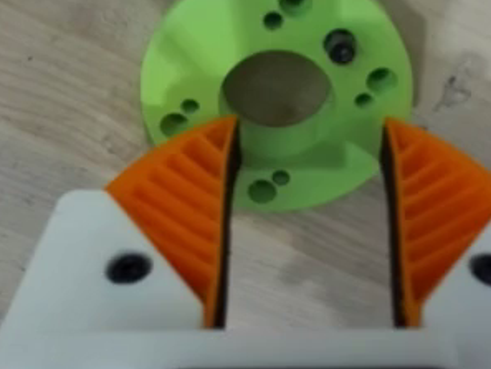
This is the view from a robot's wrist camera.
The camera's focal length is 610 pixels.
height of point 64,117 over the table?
around 0.0 centimetres
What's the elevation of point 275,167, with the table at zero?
around 2.3 centimetres
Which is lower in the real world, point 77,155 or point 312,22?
point 77,155
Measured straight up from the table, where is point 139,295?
around 12.7 centimetres
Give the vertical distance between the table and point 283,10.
around 2.4 centimetres
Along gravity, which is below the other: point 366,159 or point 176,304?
point 366,159
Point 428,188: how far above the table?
around 9.8 centimetres
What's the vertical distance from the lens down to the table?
around 19.4 centimetres
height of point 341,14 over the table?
around 2.5 centimetres
